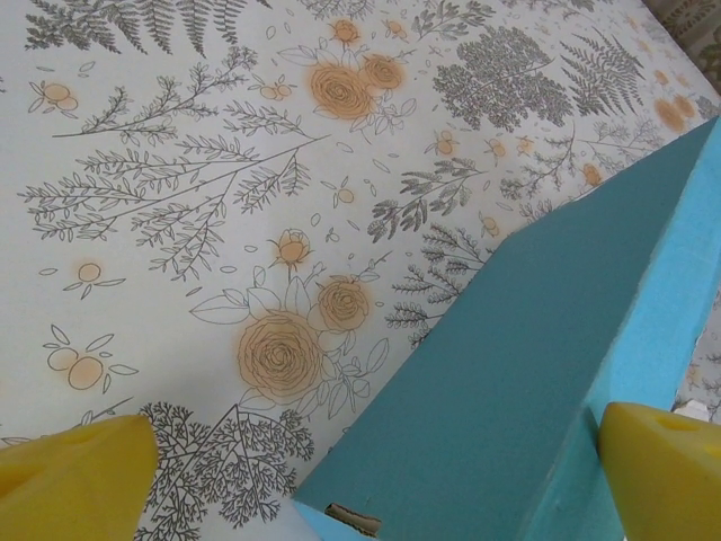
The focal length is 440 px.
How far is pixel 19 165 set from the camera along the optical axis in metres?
0.190

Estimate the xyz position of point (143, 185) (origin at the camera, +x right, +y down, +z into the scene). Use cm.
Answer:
(-10.5, -4.1, 20.8)

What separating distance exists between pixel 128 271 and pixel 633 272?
0.632 feet

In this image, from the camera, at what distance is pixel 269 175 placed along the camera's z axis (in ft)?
0.777

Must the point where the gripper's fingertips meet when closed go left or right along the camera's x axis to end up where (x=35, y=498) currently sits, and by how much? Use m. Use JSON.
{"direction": "left", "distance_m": 0.049}

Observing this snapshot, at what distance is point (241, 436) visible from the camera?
0.184 m

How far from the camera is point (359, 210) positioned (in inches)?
9.88

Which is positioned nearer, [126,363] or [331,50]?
[126,363]

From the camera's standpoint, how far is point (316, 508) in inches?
6.08

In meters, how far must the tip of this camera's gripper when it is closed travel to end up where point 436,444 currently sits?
0.042

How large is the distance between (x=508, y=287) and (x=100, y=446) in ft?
0.534

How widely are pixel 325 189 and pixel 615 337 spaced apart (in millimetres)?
174

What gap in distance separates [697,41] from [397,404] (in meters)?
0.653

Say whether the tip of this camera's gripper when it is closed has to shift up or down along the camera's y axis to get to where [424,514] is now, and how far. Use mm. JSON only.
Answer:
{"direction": "down", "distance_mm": 25}

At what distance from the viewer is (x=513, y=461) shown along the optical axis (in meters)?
0.098

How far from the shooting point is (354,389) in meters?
0.210

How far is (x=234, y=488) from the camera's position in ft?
0.577

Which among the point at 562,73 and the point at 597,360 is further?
the point at 562,73

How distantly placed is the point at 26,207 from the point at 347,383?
0.160 m

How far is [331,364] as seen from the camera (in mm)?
211

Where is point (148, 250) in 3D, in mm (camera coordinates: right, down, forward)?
(-98, -9, 198)

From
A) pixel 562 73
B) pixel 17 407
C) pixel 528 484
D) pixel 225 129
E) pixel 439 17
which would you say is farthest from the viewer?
pixel 562 73

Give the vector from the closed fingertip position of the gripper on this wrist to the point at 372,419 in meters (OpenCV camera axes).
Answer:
(0.002, 0.028, 0.090)

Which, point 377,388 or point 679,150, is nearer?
point 679,150

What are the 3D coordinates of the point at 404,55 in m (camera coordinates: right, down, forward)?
(0.030, -0.157, 0.318)

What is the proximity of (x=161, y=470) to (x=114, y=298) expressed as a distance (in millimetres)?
73

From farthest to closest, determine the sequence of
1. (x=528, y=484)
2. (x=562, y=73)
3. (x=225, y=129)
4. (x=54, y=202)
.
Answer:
(x=562, y=73)
(x=225, y=129)
(x=54, y=202)
(x=528, y=484)
